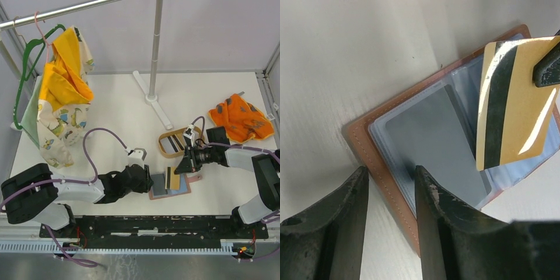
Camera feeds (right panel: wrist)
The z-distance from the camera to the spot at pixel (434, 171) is 17 centimeters.
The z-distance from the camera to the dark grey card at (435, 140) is 16 centimeters.
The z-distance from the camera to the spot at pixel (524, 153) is 18 centimeters.
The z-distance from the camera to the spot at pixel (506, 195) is 21 centimeters.
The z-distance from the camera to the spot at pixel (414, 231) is 16 centimeters.
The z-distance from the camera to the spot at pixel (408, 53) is 16 centimeters.
